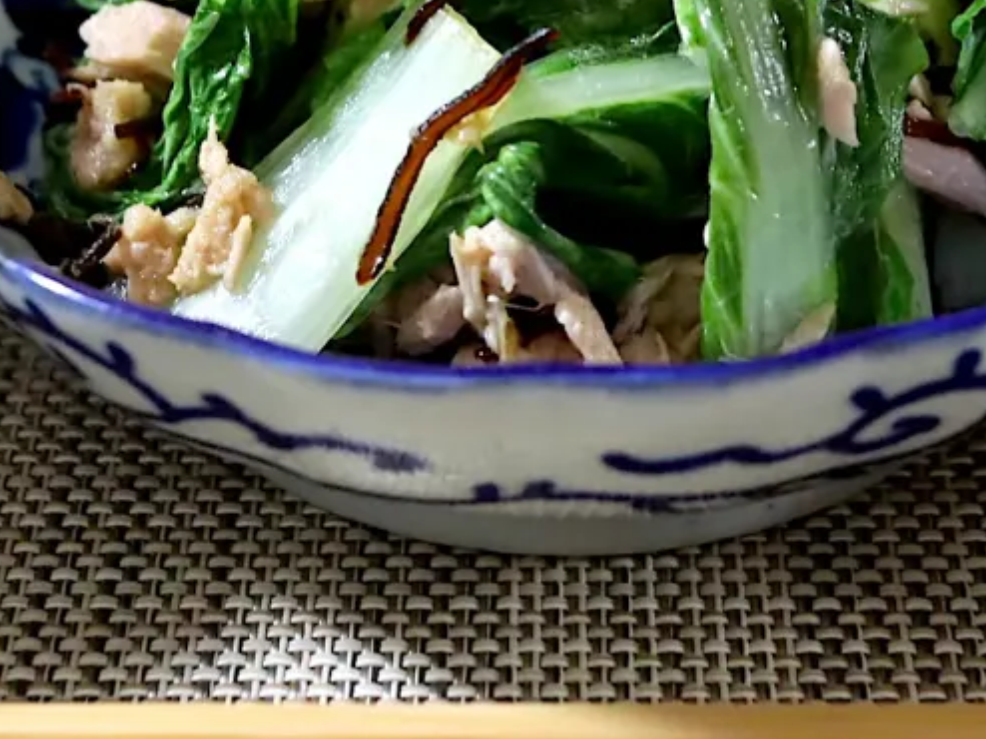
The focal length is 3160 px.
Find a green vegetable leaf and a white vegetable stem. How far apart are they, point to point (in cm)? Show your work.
Green vegetable leaf: pixel (757, 138), depth ≈ 30.5 cm
White vegetable stem: pixel (346, 186), depth ≈ 31.7 cm
Offset across the image ≈ 4.1 cm
Depth offset = 31.7 - 30.5 = 1.2 cm
Distance = √(offset across the image² + depth offset²) = √(4.1² + 1.2²) = 4.3 cm
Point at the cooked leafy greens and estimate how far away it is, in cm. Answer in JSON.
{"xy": [571, 46], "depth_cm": 32.2}
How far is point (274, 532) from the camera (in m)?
0.327
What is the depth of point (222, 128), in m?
0.330
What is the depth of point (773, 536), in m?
0.325
